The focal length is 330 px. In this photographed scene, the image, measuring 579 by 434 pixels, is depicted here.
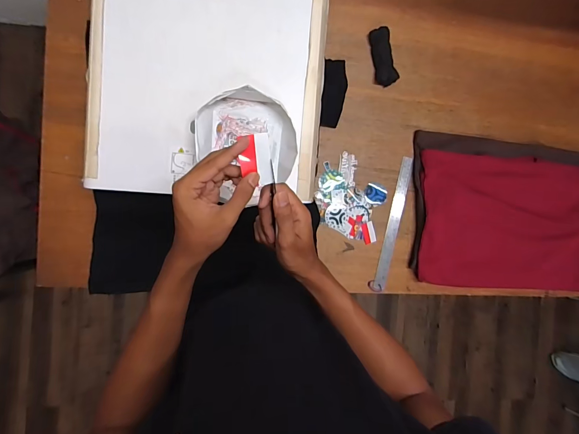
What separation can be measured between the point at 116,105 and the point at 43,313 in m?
1.310

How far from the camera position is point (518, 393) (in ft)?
5.811

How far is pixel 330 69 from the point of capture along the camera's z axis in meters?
0.773

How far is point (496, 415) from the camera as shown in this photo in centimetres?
173.7

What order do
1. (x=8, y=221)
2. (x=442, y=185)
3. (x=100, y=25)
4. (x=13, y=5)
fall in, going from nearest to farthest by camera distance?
(x=100, y=25)
(x=442, y=185)
(x=8, y=221)
(x=13, y=5)

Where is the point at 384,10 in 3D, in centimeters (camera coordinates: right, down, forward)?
(22.9, -49.6, 78.7)

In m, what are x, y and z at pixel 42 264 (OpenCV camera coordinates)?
(-0.522, 0.099, 0.691)

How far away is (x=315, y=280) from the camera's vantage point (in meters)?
0.441

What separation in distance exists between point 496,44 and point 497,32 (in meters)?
0.030

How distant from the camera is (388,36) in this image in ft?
2.528

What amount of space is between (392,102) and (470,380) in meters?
1.630

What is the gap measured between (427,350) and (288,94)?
1.615 meters

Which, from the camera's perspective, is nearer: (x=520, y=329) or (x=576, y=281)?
(x=576, y=281)

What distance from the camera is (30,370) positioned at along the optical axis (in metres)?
1.433

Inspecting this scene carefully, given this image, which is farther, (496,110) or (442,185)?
(496,110)

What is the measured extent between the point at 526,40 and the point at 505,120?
0.667ft

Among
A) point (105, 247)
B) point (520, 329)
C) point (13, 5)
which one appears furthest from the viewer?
point (520, 329)

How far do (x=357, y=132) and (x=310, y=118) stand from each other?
0.715 feet

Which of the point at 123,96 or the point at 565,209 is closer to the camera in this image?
the point at 123,96

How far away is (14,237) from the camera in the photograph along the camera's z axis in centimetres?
85.4

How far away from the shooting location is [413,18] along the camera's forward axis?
0.783 metres

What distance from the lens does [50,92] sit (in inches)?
27.23

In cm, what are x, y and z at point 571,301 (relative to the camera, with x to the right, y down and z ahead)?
(152.3, 45.8, 176.8)
